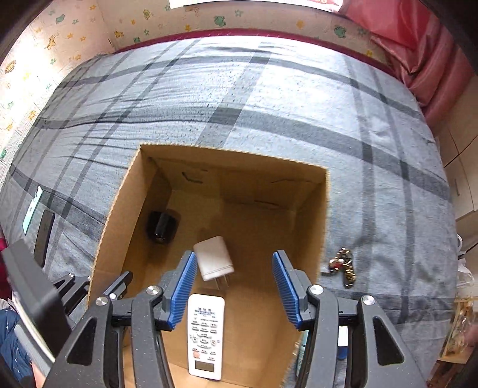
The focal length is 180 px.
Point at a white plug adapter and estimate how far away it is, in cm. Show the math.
Pixel: (213, 258)
Opposite edges: (206, 239), (219, 277)
Span in pixels = √((219 - 206)² + (277 - 239)²) = 40 px
Actual span ≈ 5.0 cm
Depth = focal length · actual span / span in pixels = 180 · 5.0 / 40 = 22.5 cm
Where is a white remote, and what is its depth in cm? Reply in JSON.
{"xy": [206, 334], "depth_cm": 19.0}
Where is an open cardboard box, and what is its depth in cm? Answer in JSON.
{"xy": [119, 209], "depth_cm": 17.7}
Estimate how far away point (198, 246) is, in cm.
23.0
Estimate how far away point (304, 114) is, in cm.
34.0
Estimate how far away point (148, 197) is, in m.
0.227
